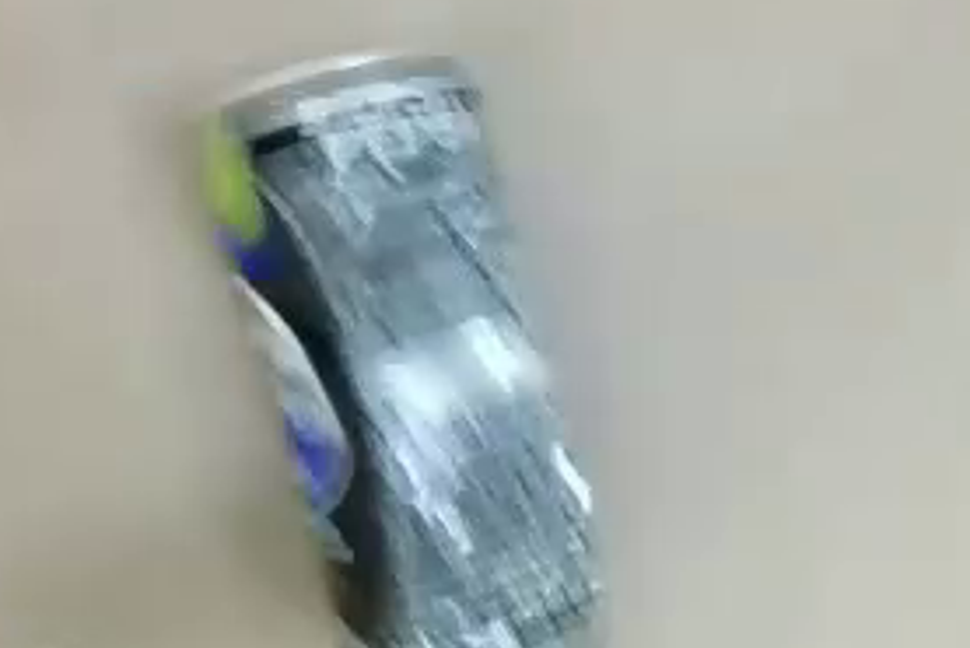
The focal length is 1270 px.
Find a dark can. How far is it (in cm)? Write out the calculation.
Location: (404, 376)
Edge pixels: (286, 418), (535, 347)
Span in the image = √((535 - 286)² + (418 - 347)²) = 259 px
True span ≈ 4.8 cm
Distance from the camera = focal length · true span / span in the image = 1270 · 4.8 / 259 = 23.5 cm
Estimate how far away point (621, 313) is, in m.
0.27
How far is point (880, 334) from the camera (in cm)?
28.5
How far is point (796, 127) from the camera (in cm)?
27.6
